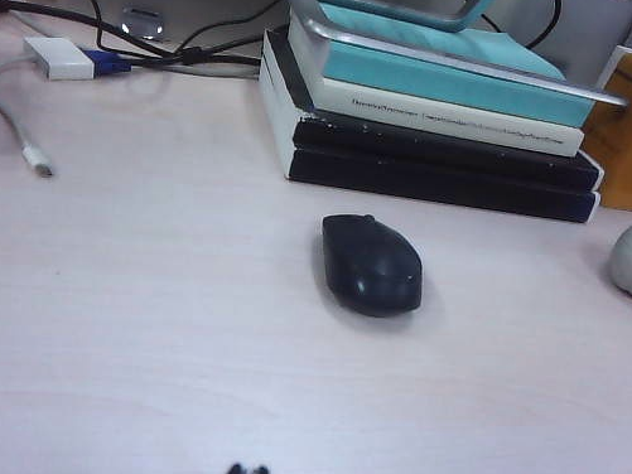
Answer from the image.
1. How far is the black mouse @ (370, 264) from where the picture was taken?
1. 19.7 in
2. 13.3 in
2
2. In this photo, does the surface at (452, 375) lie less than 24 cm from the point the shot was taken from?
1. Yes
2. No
2
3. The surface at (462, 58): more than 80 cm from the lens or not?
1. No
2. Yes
1
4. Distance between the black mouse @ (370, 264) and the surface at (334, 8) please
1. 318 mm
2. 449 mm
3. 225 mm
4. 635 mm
1
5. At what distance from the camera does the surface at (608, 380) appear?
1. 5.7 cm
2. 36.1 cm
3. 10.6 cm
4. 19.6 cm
2
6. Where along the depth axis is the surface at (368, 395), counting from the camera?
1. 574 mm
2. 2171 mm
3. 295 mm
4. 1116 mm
3
